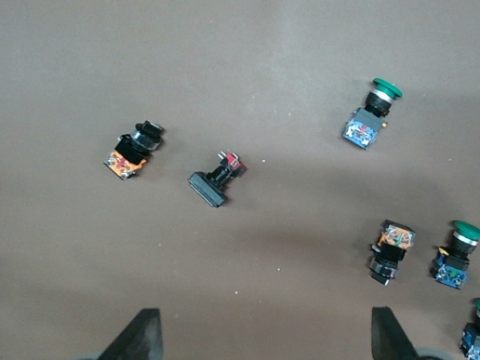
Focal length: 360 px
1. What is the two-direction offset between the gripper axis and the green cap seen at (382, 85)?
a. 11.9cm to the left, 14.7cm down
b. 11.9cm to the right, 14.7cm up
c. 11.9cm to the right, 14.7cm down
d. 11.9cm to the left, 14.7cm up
b. 11.9cm to the right, 14.7cm up
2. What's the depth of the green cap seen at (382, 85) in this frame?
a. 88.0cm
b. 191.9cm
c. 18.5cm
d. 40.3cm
d. 40.3cm
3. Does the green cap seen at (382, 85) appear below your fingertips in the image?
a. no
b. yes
a. no
